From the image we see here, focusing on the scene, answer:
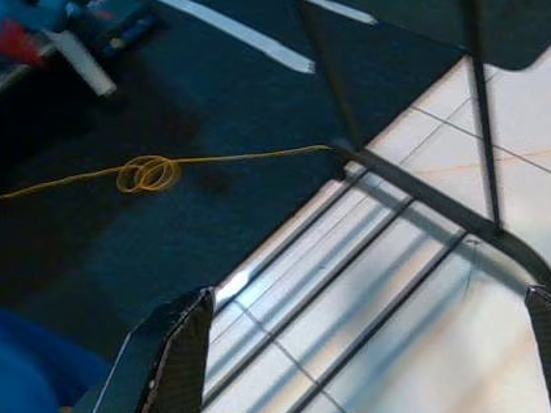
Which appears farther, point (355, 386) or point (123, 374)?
point (355, 386)

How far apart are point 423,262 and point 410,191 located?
0.438 ft

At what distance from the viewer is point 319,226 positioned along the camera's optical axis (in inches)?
38.39

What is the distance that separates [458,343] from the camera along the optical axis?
0.78 meters

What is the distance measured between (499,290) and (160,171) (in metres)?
0.82

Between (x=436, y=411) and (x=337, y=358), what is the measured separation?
0.559ft

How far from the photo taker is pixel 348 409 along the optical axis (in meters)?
0.77

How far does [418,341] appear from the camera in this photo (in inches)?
31.46

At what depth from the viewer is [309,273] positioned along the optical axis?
3.010 ft

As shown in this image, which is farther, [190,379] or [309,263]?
[309,263]

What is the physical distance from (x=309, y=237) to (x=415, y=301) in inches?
9.14

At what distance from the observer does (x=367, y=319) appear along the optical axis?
0.84 metres

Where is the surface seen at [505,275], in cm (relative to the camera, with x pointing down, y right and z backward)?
(11.2, 37.6, -81.8)

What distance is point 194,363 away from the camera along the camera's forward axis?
92mm

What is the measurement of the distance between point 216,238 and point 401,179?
416 millimetres

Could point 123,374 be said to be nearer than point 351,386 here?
Yes

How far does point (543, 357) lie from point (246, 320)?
0.82 meters

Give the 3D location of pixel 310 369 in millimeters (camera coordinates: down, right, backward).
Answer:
(259, 57, -819)

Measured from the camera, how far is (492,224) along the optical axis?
2.353 feet

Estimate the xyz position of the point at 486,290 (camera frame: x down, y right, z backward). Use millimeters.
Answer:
(137, 342, -817)

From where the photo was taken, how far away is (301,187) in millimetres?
1086
